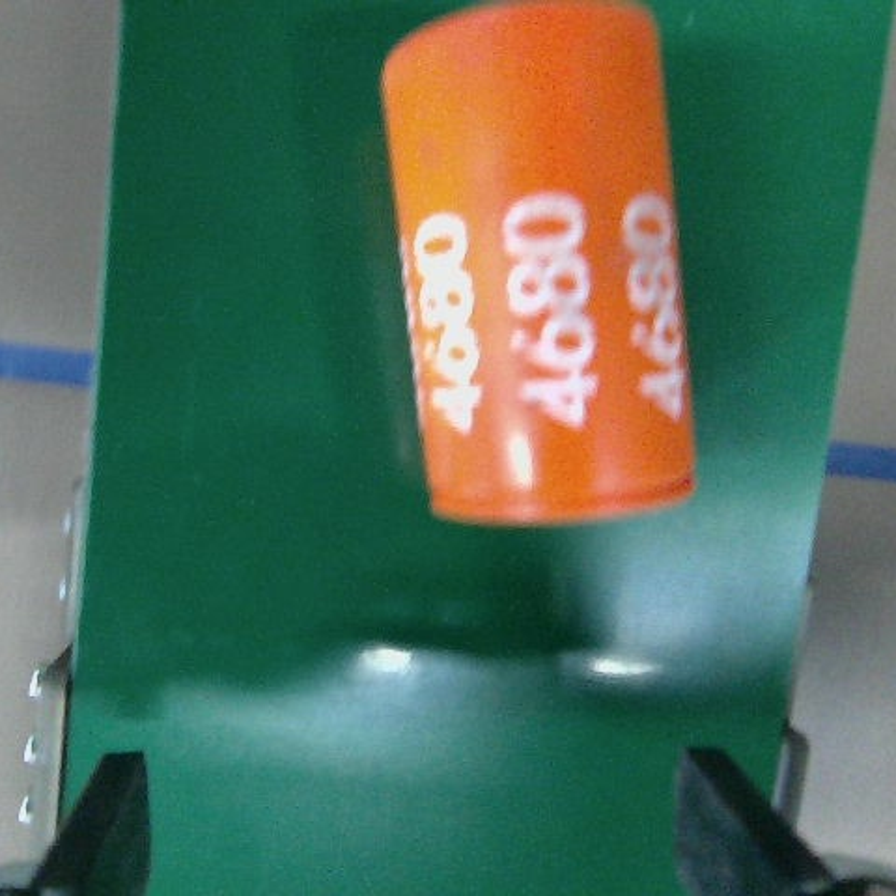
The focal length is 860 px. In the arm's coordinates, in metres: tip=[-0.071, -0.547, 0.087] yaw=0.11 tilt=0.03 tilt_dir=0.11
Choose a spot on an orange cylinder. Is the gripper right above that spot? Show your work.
Orange cylinder: pixel (523, 107)
Going straight down, the gripper lands at: (406, 723)
Error right in the picture ≈ 0.015 m
Error up in the picture ≈ 0.113 m
Picture right, in the arm's axes = (cos(yaw), sin(yaw)) = (cos(0.11), sin(0.11)) = (0.994, 0.110)
Picture up, in the arm's axes = (-sin(yaw), cos(yaw)) = (-0.110, 0.994)
Move = error right × picture right + error up × picture up = 0.015 × (0.994, 0.110) + 0.113 × (-0.110, 0.994) = (0.002, 0.114) m
Target = tip + move = (-0.071, -0.547) + (0.002, 0.114) = (-0.069, -0.433) m
Length of the move = √(0.002² + 0.114²) = 0.114 m
Lined up (within 0.02 m)? 0.114 ≥ 0.02, so no
